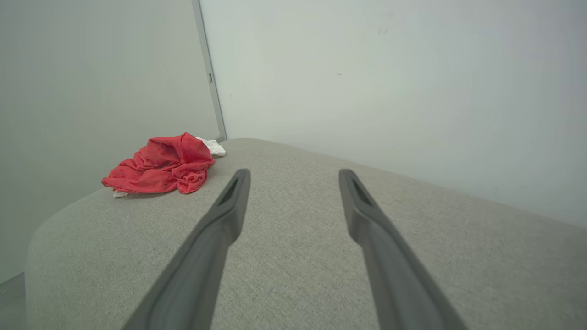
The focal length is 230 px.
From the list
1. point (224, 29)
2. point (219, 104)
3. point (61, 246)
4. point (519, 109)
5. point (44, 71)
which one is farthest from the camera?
point (219, 104)

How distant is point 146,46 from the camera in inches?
29.67

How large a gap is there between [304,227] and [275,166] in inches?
7.79

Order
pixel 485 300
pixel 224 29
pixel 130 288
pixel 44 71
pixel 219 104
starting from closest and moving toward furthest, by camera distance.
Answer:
pixel 485 300 → pixel 130 288 → pixel 44 71 → pixel 224 29 → pixel 219 104

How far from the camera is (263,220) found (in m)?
0.308

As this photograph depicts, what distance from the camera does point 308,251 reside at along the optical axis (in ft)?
0.836

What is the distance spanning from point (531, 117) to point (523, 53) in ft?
0.368

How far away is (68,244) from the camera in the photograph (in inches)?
12.38

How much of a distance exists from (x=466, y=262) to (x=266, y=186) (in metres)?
0.286

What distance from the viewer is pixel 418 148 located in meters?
0.524

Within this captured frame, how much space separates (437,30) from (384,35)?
10.3 cm

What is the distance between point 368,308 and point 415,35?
50.2 centimetres

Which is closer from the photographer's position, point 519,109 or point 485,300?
point 485,300

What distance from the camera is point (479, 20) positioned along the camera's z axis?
378 mm

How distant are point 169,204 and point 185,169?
2.59 inches

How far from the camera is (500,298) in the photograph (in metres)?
0.191

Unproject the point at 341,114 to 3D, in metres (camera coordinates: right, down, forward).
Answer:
(0.139, -0.135, 0.629)

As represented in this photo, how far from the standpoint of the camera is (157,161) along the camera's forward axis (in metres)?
0.401

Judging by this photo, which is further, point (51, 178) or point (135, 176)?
point (51, 178)

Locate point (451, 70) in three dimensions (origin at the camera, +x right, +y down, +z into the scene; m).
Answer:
(0.315, -0.181, 0.430)

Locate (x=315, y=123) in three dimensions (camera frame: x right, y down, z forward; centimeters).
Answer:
(7.3, -12.2, 70.2)

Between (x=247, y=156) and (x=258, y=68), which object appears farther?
(x=258, y=68)

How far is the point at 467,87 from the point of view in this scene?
0.422 m
